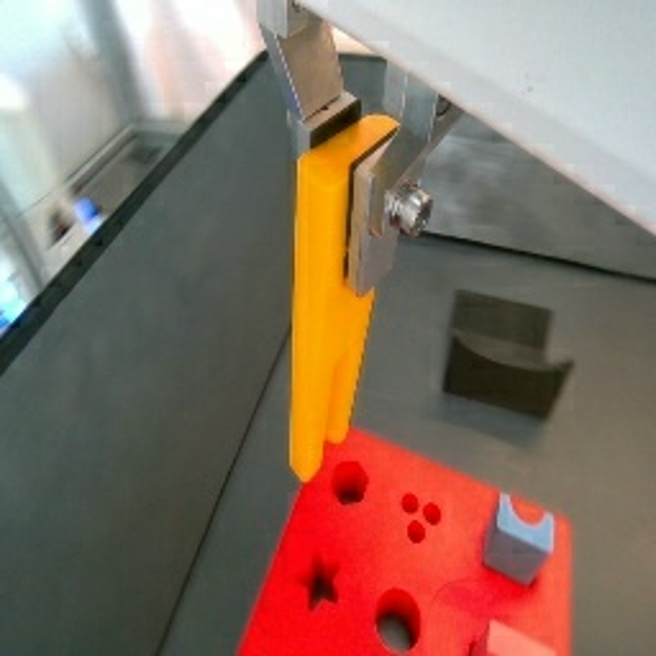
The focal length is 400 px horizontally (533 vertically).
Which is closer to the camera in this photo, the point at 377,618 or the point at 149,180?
the point at 377,618

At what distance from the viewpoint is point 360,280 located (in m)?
0.137

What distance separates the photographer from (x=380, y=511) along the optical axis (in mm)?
358

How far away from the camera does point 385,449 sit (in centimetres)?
39.0

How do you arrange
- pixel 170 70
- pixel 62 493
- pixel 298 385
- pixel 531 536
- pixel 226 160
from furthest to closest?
pixel 170 70 → pixel 226 160 → pixel 62 493 → pixel 531 536 → pixel 298 385

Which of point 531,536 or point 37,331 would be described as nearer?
point 531,536

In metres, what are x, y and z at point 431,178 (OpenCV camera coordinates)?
(0.176, -0.181, 0.633)

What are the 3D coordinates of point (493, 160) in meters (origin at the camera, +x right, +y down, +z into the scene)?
(0.264, -0.195, 0.608)

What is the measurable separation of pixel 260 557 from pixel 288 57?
36.4 centimetres

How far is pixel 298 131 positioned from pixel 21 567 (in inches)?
13.14

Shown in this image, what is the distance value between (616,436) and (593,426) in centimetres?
2.3

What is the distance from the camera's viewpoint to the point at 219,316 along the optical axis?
18.57 inches

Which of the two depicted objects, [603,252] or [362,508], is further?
[603,252]

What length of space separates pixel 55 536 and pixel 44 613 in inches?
1.61

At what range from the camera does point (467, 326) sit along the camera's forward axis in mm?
522

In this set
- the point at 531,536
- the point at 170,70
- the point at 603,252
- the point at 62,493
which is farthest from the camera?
the point at 170,70

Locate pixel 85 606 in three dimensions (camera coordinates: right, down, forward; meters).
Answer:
(-0.190, 0.168, 0.322)

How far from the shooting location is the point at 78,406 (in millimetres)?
350

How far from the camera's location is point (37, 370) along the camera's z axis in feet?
1.100

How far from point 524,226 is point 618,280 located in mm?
139

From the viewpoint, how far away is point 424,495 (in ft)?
1.190

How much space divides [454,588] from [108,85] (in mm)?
1045

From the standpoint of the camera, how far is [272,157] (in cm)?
59.4
